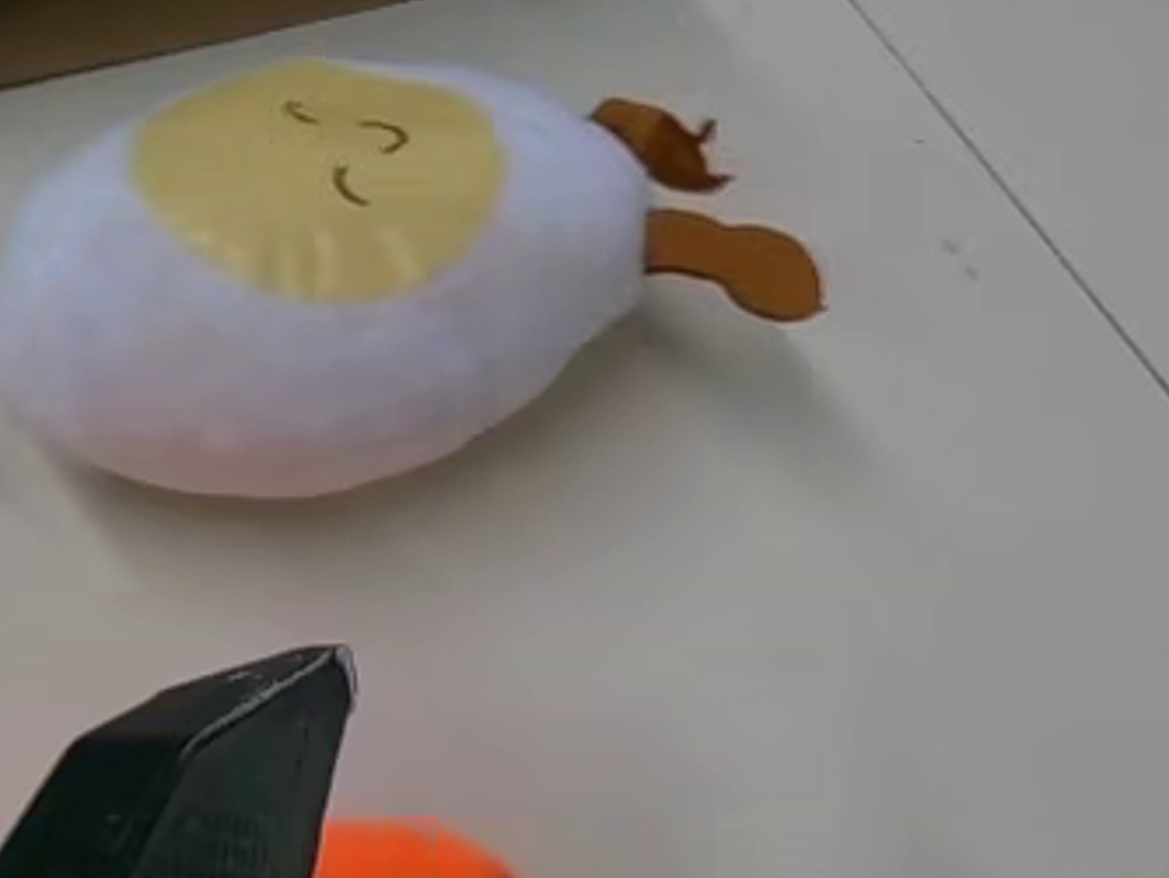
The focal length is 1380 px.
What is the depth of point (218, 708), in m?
0.08
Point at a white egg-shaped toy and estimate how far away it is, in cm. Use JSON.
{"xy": [316, 271], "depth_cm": 19.2}
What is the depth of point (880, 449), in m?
0.24
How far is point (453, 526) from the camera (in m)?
0.22
